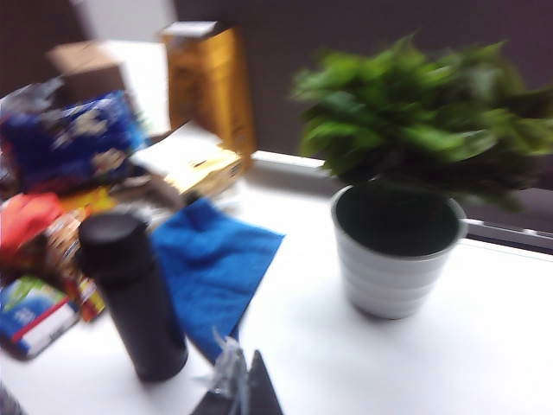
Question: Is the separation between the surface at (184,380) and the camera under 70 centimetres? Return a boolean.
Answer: True

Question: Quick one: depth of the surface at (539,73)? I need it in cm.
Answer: 56.6 centimetres.

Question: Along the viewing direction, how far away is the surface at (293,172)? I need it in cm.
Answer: 81.4 centimetres.

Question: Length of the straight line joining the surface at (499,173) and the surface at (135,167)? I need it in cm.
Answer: 58.7 centimetres.

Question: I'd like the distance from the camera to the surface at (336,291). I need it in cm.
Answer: 55.8 centimetres.

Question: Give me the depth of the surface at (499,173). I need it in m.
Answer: 0.340 metres.

